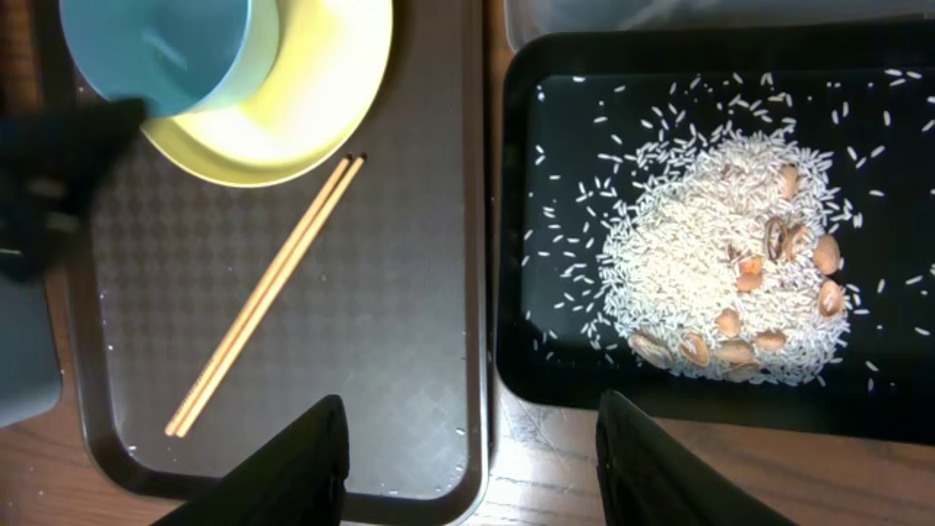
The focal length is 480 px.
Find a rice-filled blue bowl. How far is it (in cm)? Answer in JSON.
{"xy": [180, 53], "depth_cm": 29.5}
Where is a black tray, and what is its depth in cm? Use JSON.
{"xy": [560, 373], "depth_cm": 28.0}
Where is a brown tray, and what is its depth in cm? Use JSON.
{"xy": [371, 330], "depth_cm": 30.4}
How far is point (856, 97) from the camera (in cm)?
23.6
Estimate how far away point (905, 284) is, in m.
0.243
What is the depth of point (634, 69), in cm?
25.1
